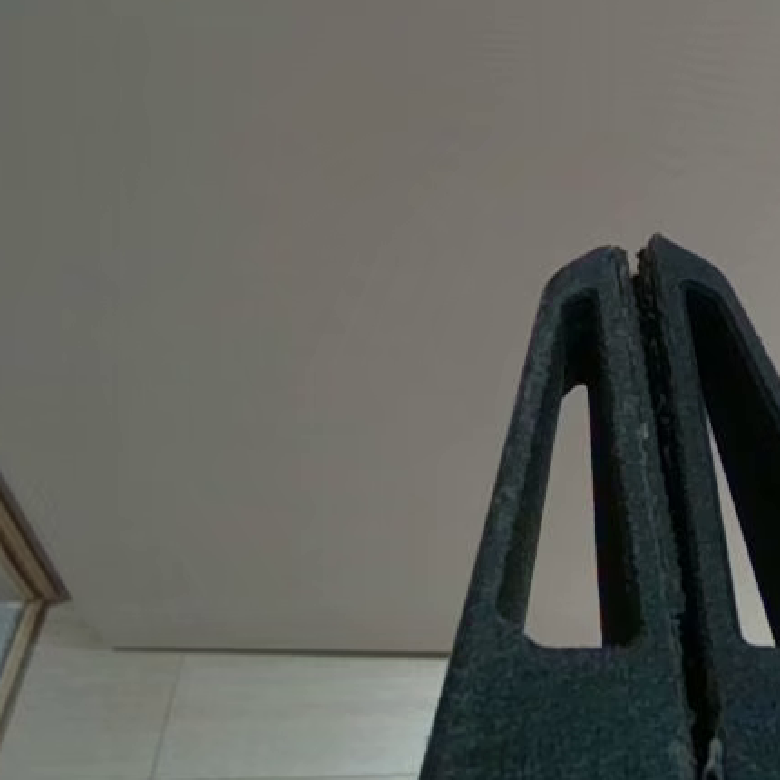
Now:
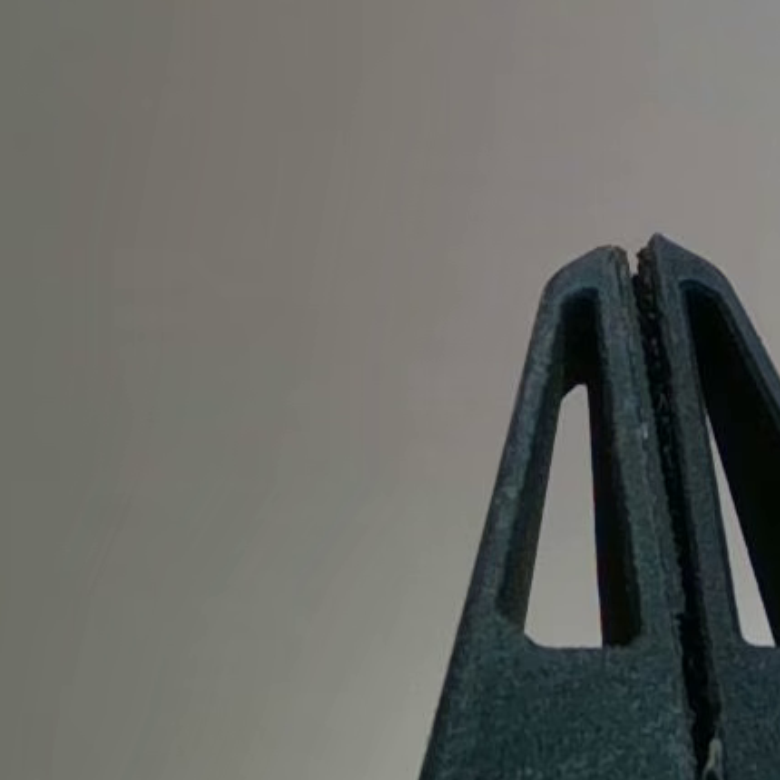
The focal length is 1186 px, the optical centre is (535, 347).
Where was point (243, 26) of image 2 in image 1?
out of view
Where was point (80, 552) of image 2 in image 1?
[479, 158]
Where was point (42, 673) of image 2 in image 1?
[421, 286]
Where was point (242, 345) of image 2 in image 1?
out of view
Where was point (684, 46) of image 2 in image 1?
out of view
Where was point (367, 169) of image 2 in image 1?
out of view
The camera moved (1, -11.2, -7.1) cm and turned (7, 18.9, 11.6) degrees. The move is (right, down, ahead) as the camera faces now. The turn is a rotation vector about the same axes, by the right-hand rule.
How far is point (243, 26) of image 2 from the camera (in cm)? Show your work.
In image 1: out of view, so can't triangulate
Estimated depth ≈ 52.7 cm
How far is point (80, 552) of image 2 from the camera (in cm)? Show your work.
In image 1: (479, 158)
Lens distortion: small
With the camera's turn undone = (479, 158) rotated by (-7, -18.9, -11.6) degrees = (45, 354)
Parallax in y = 354 − 552 = -198 px
Pixels from centre = 354 − 347 = 7 px
Depth = (focal length × move down − pixels from centre × move ahead) / parallax = (1186 × (-11.2) − 7 × (-7.1)) / (-198) = (-13283.2 − (-49.7)) / (-198) = -13233.5 / (-198) = 66.8 cm
